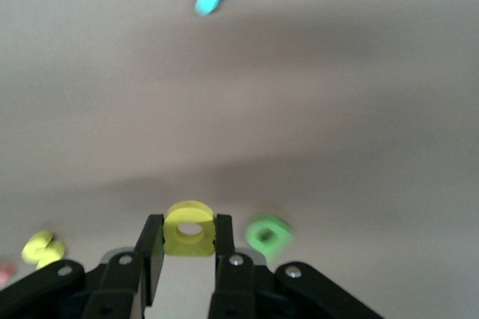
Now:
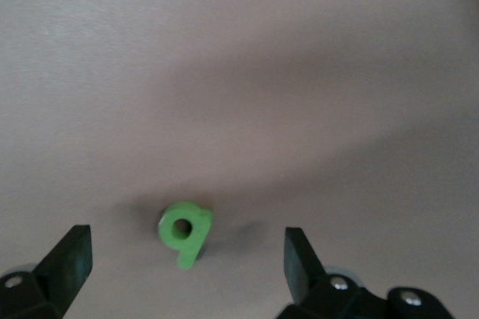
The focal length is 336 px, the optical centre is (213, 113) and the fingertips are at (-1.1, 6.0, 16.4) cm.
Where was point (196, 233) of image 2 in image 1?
[278, 239]
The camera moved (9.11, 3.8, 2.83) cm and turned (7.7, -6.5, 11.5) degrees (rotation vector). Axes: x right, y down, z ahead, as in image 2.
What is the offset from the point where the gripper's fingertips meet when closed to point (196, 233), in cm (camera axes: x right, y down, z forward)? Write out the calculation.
Match in image 1: (278, 239)
Lens distortion: small
Without the rotation = (278, 239) rotated by (-7.7, 6.5, -11.5) degrees = (355, 277)
Parallax in x = 355 - 196 = 159 px
Pixels from centre = 355 - 213 = 142 px
Depth = (focal length * move right - pixels from centre * move ahead) / parallax = (336 * 9.11 - 142 * 2.83) / 159 = (3060.96 - 401.86) / 159 = 2659.1 / 159 = 16.7 cm
Right of the camera = (x - centre x) * depth / focal length = (196 - 213) * 16.7 / 336 = -0.8 cm
Down from the camera = (y - centre y) * depth / focal length = (233 - 113) * 16.7 / 336 = 6.0 cm
Offset = (right, down, depth) - fingertips = (-0.8, 6.0, 16.7) - (-1.1, 6.0, 16.4) = (0.3, 0.0, 0.3) cm
Between the fingers? yes
